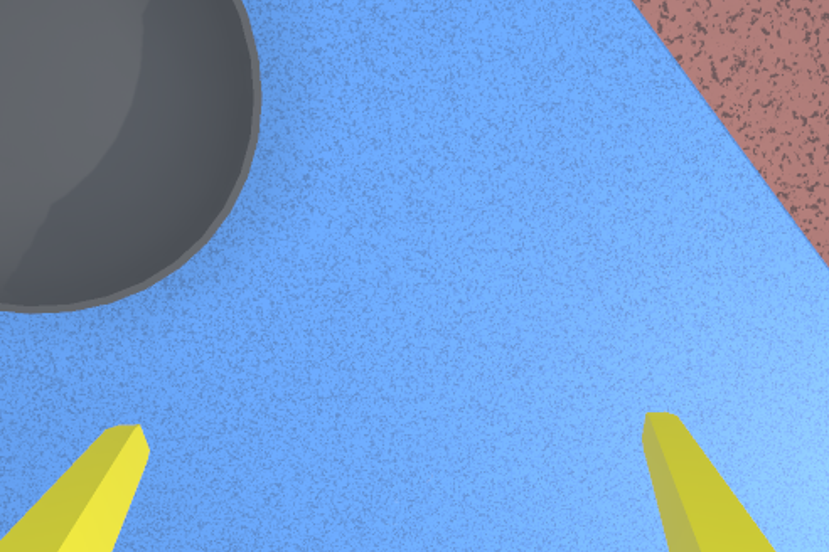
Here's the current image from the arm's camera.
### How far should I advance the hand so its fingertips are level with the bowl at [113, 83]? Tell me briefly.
I'd say 22.3 centimetres.

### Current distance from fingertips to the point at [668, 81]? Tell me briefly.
28.0 centimetres.

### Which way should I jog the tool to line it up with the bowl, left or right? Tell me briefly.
The answer is left.

